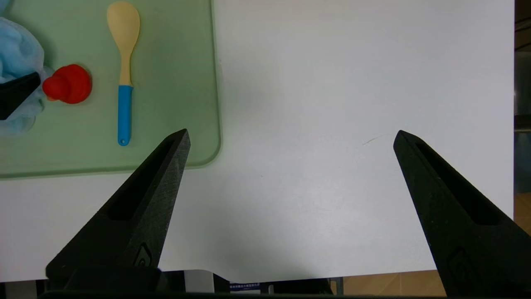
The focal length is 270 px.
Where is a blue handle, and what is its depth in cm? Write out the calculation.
Location: (124, 88)
Edges: (123, 145), (125, 85)
Span in the image = √((125 - 123)² + (145 - 85)²) = 60 px
Physical span ≈ 7.7 cm
Distance = focal length × physical span / span in the image = 270 × 7.7 / 60 = 34.6 cm
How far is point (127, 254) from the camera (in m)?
0.064
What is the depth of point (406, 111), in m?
0.368
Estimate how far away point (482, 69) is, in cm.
36.9
